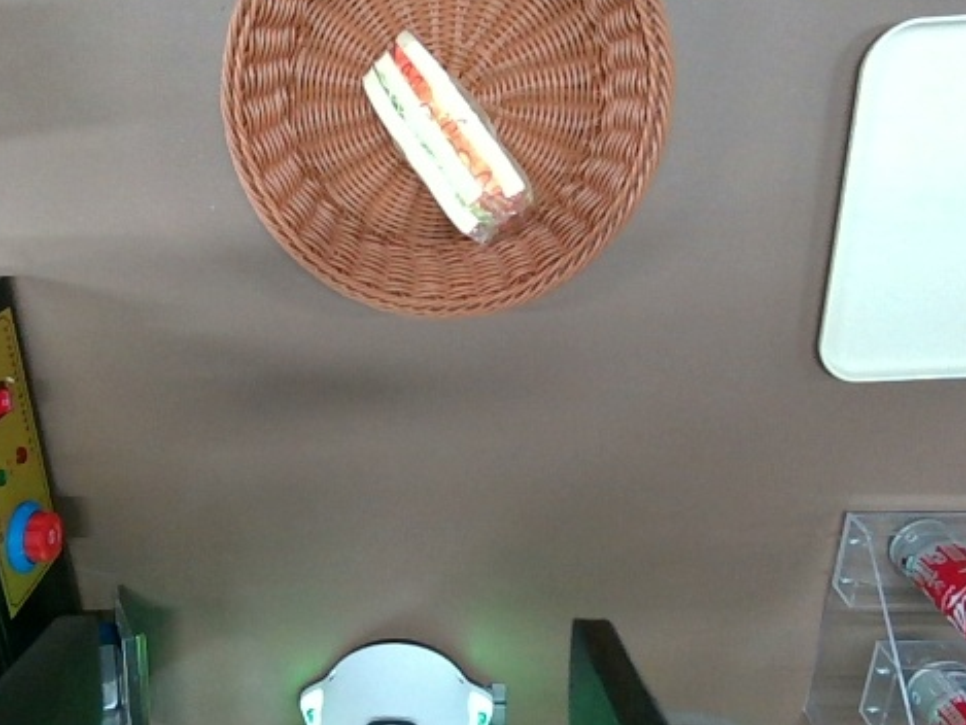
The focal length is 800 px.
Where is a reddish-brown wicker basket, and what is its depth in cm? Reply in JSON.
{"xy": [334, 200], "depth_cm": 58.9}
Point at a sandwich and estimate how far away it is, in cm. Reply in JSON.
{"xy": [447, 139], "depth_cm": 49.1}
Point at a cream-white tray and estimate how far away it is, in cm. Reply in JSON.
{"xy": [952, 200], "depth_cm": 58.3}
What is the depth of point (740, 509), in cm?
69.4
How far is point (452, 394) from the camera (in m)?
0.661
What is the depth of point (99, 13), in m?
0.559
